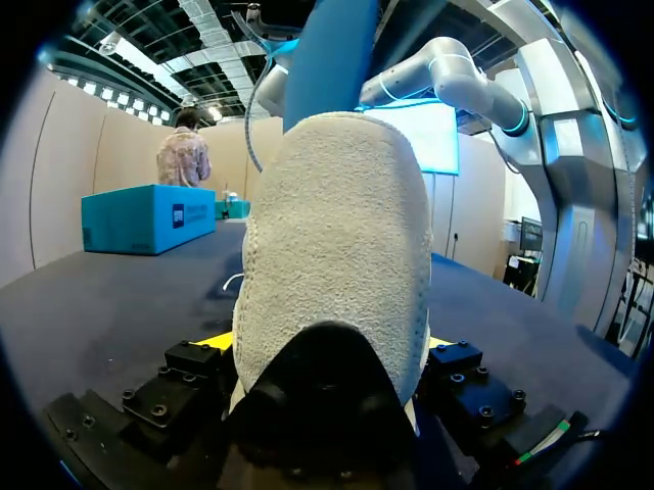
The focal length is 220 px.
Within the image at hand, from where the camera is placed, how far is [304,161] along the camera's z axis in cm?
8.8

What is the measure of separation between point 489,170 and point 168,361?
2.974m

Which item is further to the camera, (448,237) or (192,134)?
(448,237)

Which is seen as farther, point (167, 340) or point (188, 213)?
point (188, 213)

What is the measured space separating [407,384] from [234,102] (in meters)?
5.573

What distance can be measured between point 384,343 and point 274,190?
0.251ft

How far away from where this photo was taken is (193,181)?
1184 mm

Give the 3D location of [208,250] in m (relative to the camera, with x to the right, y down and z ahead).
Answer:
(-0.245, 0.001, 0.410)

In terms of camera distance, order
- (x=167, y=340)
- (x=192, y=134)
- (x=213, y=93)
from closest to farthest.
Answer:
(x=167, y=340) < (x=192, y=134) < (x=213, y=93)

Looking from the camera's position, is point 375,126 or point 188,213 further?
point 188,213

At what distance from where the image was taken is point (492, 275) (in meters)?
2.232

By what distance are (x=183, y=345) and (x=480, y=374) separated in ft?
0.439

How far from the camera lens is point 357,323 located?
7.4 centimetres

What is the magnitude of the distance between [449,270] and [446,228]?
7.039ft

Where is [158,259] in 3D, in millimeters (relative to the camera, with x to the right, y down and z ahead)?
(-304, 18, 310)

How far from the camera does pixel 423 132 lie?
1387 millimetres

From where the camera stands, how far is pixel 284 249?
84mm

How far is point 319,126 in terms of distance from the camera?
0.297 ft

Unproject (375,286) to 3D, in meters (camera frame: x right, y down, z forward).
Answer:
(0.019, 0.014, 0.078)

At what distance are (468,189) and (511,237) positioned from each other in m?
0.924

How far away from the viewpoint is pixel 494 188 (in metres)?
1.982

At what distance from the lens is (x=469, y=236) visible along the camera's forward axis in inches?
84.97

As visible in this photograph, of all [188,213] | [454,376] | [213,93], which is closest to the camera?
[454,376]
